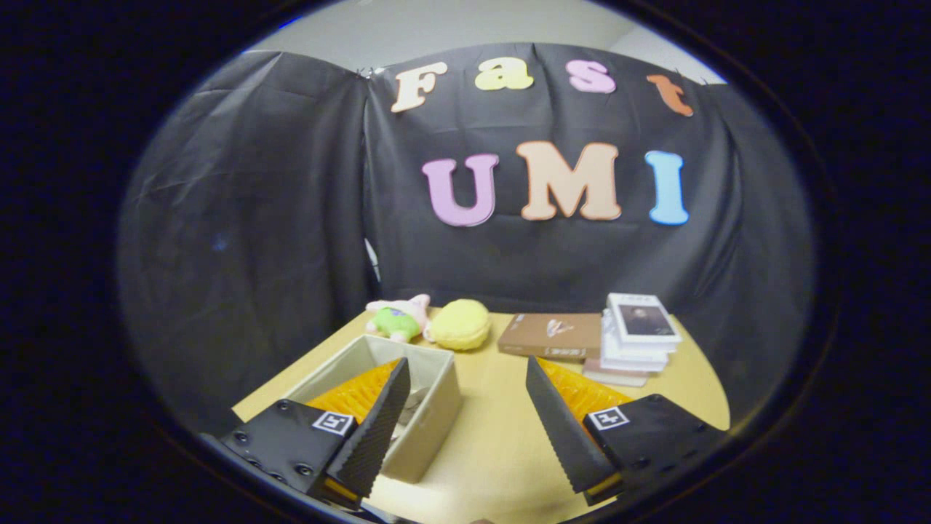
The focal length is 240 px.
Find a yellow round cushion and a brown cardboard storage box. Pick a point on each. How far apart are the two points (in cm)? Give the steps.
Yellow round cushion: at (460, 326), depth ≈ 57.5 cm
Brown cardboard storage box: at (369, 351), depth ≈ 41.8 cm
Offset in the image plane ≈ 17.6 cm
Depth offset = 57.5 - 41.8 = 15.7 cm
Total distance = √(offset in the image plane² + depth offset²) = √(17.6² + 15.7²) = 23.6 cm
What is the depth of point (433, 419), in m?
0.28
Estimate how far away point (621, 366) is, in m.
0.41
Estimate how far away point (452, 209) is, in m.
0.92
